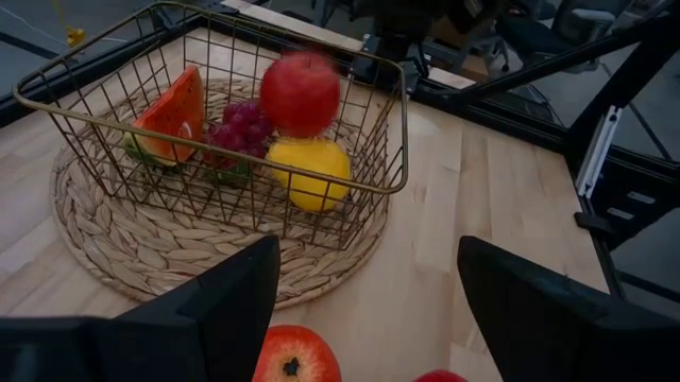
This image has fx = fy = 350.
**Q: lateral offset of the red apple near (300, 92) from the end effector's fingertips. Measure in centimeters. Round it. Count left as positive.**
5

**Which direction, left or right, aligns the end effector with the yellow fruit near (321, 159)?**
left

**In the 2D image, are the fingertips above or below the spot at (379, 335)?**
above

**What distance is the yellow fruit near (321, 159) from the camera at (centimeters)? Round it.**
34

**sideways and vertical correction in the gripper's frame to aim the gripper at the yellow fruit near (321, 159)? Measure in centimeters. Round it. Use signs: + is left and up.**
3, -3

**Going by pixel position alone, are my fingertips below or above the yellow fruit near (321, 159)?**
below

